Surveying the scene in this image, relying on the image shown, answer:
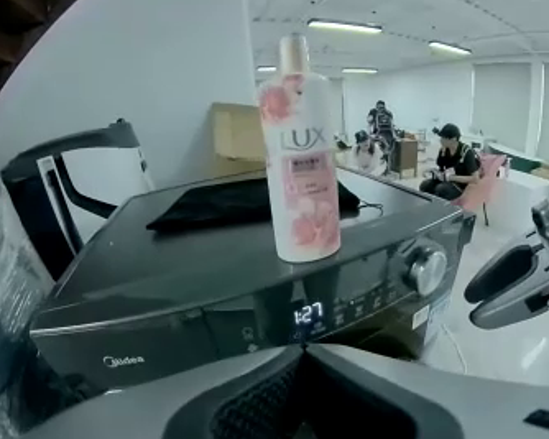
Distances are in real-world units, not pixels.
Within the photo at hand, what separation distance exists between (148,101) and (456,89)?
20.585ft

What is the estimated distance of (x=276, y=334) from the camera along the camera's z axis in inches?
10.03

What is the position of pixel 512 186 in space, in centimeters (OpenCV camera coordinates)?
(268.0, -40.0, 209.7)

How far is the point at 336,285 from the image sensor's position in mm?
259

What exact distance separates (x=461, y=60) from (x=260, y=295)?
6816 millimetres

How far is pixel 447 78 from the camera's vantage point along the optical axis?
4.565m

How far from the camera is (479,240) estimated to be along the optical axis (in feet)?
7.046

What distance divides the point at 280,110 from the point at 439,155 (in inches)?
113.97

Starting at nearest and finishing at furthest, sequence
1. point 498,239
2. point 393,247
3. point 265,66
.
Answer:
point 393,247
point 498,239
point 265,66

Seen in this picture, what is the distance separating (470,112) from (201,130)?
5.961 meters

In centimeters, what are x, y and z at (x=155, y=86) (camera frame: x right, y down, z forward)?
(-69.3, -76.6, 127.6)

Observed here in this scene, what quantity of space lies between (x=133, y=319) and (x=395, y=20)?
15.787 feet

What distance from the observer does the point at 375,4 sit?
8.578 ft

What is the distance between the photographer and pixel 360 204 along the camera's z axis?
0.387 m

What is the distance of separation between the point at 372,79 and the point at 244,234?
23.318ft

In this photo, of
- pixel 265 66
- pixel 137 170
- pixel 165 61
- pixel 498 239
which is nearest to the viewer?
pixel 137 170

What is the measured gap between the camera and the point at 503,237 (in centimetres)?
212.2

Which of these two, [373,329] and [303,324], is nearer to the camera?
[303,324]

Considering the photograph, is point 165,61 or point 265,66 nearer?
point 165,61

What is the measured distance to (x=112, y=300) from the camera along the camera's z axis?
9.36 inches

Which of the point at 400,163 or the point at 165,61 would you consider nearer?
the point at 165,61

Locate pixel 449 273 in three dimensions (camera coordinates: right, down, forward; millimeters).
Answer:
(284, 88, 342)

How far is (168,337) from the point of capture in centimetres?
22.4
